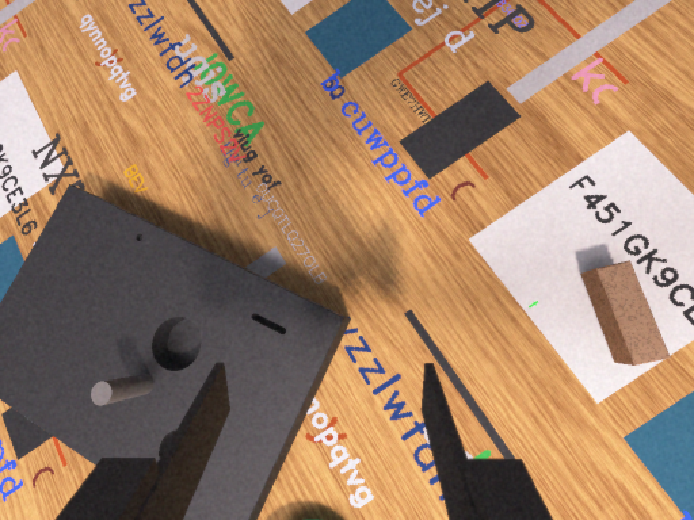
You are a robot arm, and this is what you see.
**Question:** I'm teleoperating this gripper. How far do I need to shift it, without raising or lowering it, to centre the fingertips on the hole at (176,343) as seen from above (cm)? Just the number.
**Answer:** 10.7

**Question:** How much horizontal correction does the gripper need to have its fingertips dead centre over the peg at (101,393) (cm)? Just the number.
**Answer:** 12.5

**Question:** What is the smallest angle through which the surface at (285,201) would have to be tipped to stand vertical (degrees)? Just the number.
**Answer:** 90

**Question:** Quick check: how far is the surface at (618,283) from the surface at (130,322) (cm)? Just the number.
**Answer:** 28.9

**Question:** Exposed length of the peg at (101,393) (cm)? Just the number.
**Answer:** 3.3

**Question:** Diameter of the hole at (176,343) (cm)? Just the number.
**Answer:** 3.2

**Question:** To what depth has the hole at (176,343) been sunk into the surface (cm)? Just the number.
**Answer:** 1.6

